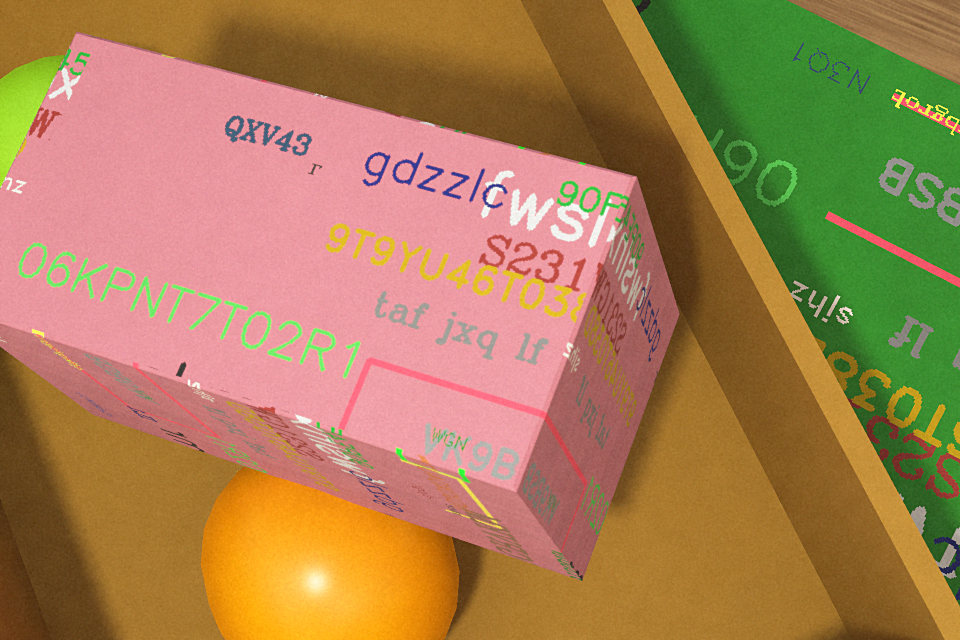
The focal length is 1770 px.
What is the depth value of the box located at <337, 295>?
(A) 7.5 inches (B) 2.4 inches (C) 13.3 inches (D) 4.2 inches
C
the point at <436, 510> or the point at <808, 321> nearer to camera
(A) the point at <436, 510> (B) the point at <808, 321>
A
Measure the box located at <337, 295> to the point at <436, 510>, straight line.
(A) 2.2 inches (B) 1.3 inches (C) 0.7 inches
A
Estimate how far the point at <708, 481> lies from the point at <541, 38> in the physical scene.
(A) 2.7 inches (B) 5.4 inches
B
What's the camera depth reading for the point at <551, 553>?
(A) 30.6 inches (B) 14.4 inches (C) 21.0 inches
B
